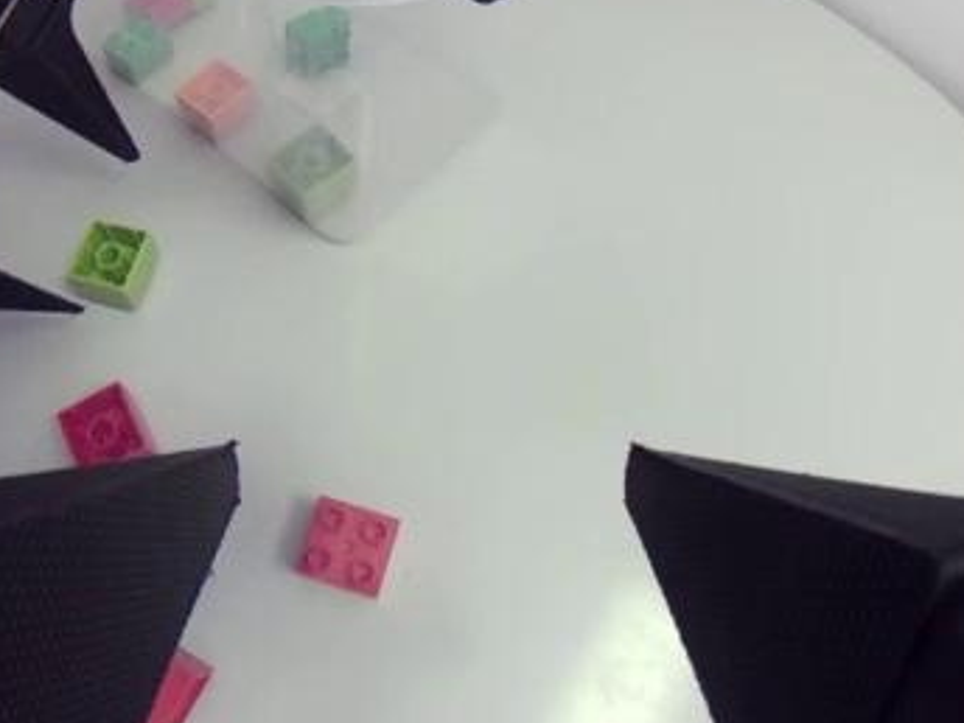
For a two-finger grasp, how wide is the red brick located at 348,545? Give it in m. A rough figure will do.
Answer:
About 0.03 metres across.
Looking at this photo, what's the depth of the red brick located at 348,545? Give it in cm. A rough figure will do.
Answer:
Around 22 centimetres.
